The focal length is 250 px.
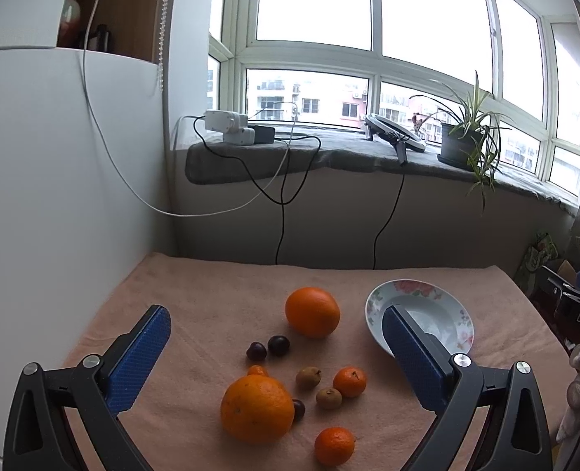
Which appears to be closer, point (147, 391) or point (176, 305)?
point (147, 391)

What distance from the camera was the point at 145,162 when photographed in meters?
0.426

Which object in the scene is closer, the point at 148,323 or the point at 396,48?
the point at 148,323

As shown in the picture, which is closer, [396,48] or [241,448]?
[241,448]

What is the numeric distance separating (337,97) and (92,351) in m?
1.382

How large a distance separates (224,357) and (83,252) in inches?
9.55

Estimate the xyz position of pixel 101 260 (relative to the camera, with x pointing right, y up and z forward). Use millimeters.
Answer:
(-288, -39, 309)

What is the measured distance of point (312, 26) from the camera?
953mm

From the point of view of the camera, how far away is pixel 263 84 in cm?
112.9

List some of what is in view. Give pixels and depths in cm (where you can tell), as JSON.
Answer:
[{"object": "pink towel", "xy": [208, 289], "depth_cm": 39.3}, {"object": "white panel", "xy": [34, 207]}, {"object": "empty floral bowl", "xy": [422, 293], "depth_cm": 37.6}, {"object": "power strip", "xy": [232, 124], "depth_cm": 50.2}]

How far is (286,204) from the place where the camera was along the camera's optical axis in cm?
55.2

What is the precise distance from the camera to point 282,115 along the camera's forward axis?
3.987 feet

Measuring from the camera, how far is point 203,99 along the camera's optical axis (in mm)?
677

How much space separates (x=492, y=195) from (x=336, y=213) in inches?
19.12

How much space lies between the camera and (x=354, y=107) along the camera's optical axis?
119.4 cm

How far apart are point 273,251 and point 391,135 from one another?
438 millimetres

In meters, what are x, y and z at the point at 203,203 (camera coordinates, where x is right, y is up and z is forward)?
(-0.200, 0.075, 0.561)

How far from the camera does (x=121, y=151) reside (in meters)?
0.337
